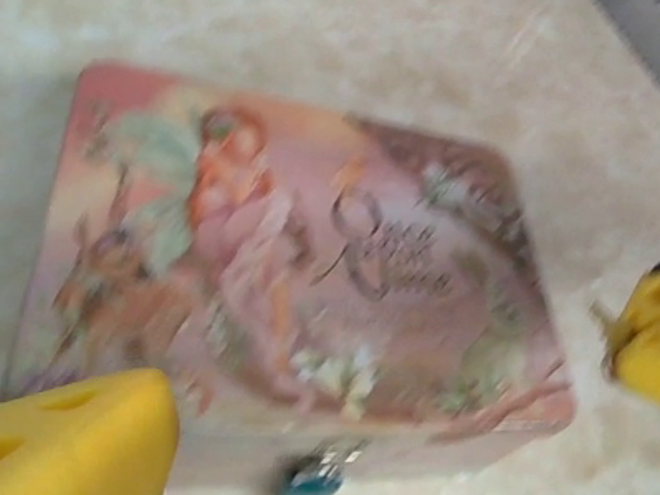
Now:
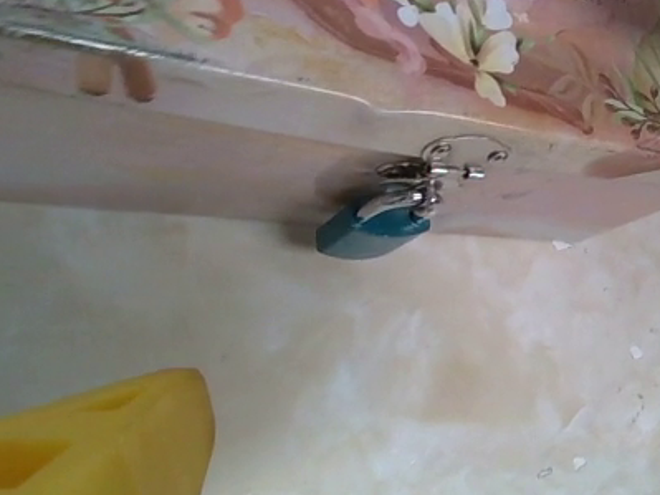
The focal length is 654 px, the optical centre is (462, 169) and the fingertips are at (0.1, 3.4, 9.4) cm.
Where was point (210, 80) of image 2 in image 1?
[195, 439]
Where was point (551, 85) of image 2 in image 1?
[396, 396]
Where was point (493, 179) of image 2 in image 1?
[372, 454]
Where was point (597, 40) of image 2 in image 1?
[433, 357]
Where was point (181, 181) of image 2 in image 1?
[187, 474]
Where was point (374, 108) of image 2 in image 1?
[281, 436]
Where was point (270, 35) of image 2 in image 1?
[227, 406]
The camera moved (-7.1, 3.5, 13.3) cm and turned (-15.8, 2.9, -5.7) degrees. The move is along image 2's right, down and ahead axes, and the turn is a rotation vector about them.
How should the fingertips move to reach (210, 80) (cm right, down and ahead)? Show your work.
Match in image 1: (195, 439)
Lens distortion: small
With the camera's turn undone = (195, 439) rotated by (15.8, -2.9, 5.7) degrees = (159, 221)
Parallax in y = 221 - 80 = 141 px
Pixels from centre = 221 - 169 = 52 px
Depth = (focal length * move down - pixels from centre * move ahead) / parallax = (654 * 3.5 - 52 * 13.3) / 141 = (2289 - 691.6) / 141 = 1597.4 / 141 = 11.3 cm
Right of the camera = (x - centre x) * depth / focal length = (210 - 462) * 11.3 / 654 = -4.4 cm
Down from the camera = (y - centre y) * depth / focal length = (80 - 169) * 11.3 / 654 = -1.5 cm
From the fingertips = (right, down, depth) - fingertips = (-4.4, -1.5, 11.3) - (0.1, 3.4, 9.4) = (-4.5, -4.9, 1.9) cm
If I closed now, would that point be between the fingertips? no
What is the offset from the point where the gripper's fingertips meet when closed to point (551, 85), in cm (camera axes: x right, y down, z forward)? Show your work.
Match in image 1: (396, 396)
Lens distortion: small
With the camera's turn undone = (396, 396) rotated by (15.8, -2.9, 5.7) degrees = (354, 200)
Parallax in x = 354 - 551 = -197 px
Pixels from centre = 354 - 462 = -108 px
Depth = (focal length * move right - pixels from centre * move ahead) / parallax = (654 * (-7.1) - (-108) * 13.3) / (-197) = (-4643.4 - (-1436.4)) / (-197) = -3207 / (-197) = 16.3 cm
Right of the camera = (x - centre x) * depth / focal length = (551 - 462) * 16.3 / 654 = 2.2 cm
Down from the camera = (y - centre y) * depth / focal length = (85 - 169) * 16.3 / 654 = -2.1 cm
From the fingertips = (right, down, depth) - fingertips = (2.2, -2.1, 16.3) - (0.1, 3.4, 9.4) = (2.1, -5.5, 6.9) cm
If I closed now, would that point be between the fingertips? no
